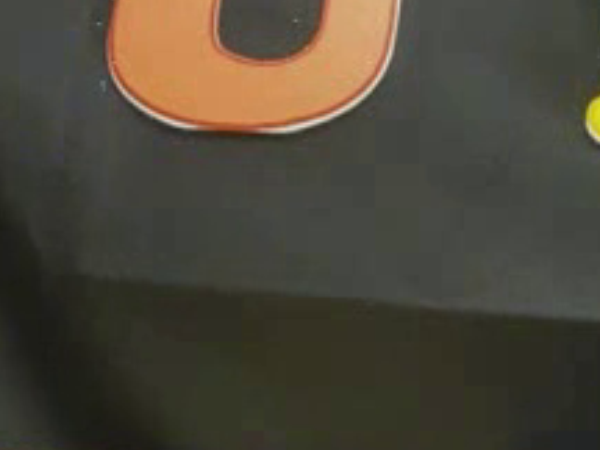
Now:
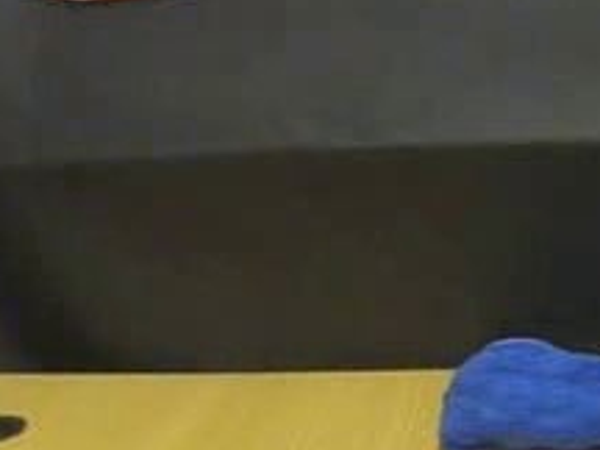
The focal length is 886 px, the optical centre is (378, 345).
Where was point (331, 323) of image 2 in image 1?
out of view
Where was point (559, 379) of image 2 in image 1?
out of view
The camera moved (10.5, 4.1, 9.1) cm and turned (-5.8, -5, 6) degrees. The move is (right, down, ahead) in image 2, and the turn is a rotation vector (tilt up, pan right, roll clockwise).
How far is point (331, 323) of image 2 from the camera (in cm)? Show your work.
In image 1: out of view, so can't triangulate
Estimated depth ≈ 65.6 cm
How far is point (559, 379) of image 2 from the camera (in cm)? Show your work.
In image 1: out of view, so can't triangulate
Estimated depth ≈ 53.2 cm
